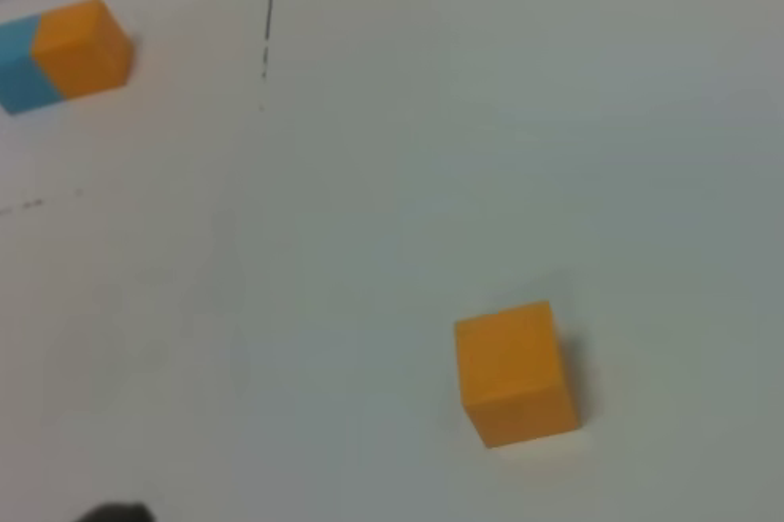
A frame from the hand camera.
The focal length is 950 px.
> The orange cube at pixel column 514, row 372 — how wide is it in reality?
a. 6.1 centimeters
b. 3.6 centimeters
b.
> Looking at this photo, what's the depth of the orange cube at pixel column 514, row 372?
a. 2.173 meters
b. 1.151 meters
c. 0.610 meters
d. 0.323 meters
d.
